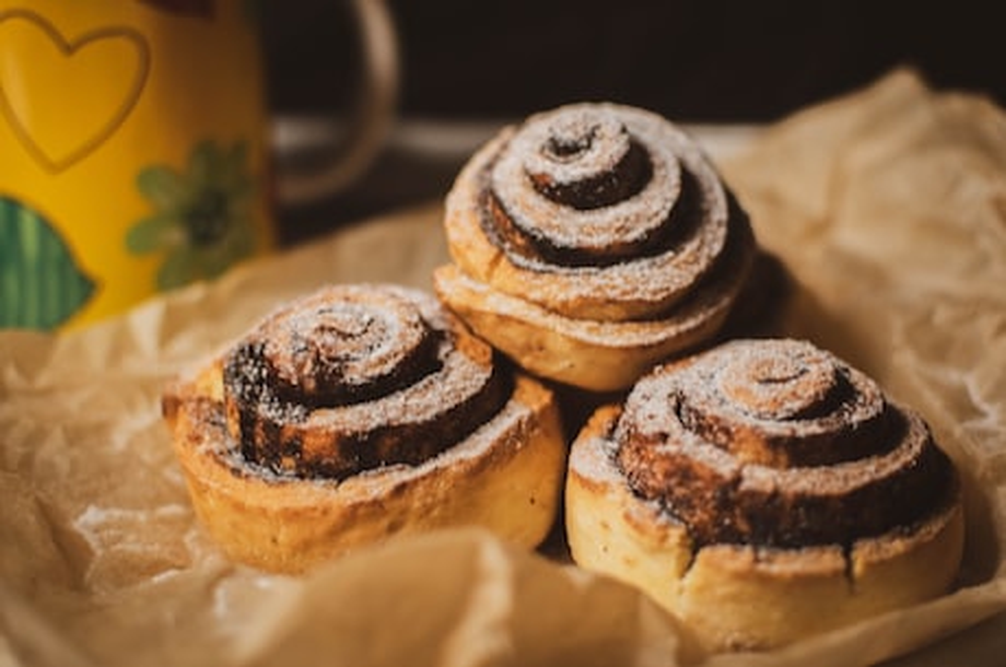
The photo places the cinnamon roll at pixel x=764, y=497 at a depth of 15.0in.
The real width of the cinnamon roll at pixel x=764, y=497 is roughly 2.9in.
